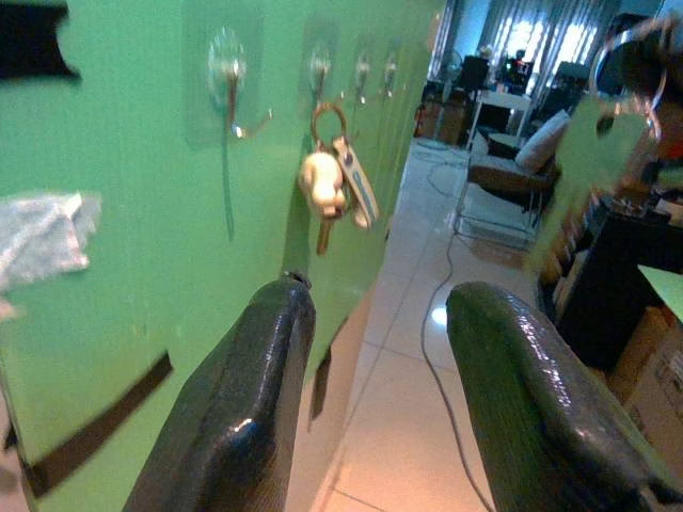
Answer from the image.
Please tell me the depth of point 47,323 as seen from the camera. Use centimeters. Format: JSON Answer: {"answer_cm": 13.0}
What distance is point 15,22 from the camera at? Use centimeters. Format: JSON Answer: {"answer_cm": 9.9}
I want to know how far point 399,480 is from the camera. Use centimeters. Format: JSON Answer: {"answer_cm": 90.9}
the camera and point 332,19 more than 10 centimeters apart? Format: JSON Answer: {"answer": true}
